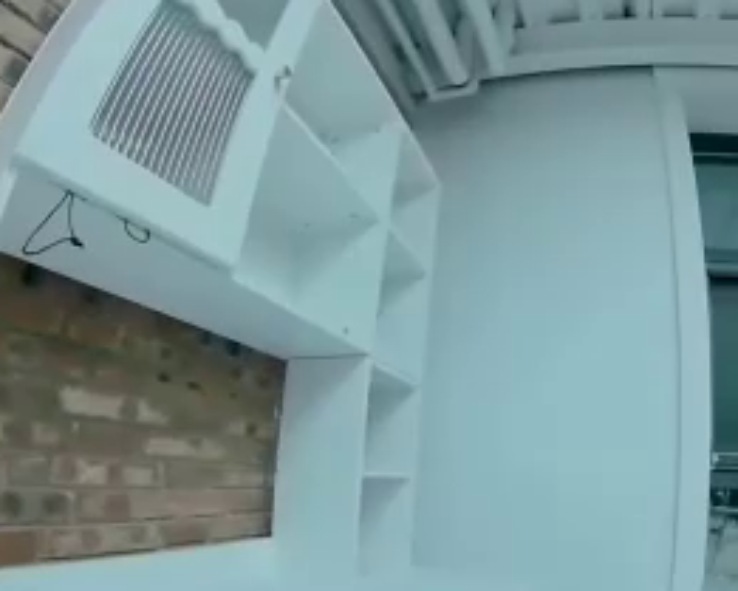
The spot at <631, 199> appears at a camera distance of 135.5 cm.
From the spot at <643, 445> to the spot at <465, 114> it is 146.1 cm.
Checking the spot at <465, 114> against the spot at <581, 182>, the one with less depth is the spot at <581, 182>.
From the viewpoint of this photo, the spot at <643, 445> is 101.7 cm away.
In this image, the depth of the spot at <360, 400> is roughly 87.8 cm.
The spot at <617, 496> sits 98.5 cm from the camera.
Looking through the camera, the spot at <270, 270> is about 101.4 cm away.
